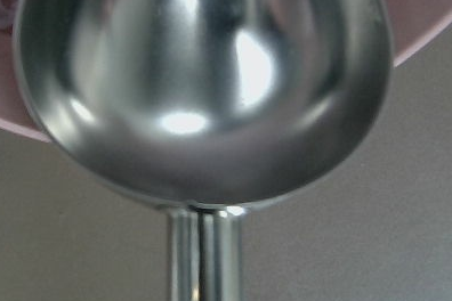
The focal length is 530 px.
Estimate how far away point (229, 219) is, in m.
0.127
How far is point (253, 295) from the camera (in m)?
0.293
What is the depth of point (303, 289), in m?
0.293
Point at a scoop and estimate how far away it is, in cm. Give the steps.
Pixel: (208, 72)
Edges: (21, 93), (363, 136)
Apparent size = √((363 - 21)² + (136 - 93)²) = 345 px
Physical size ≈ 9.3 cm
Depth = focal length × physical size / apparent size = 530 × 9.3 / 345 = 14.3 cm
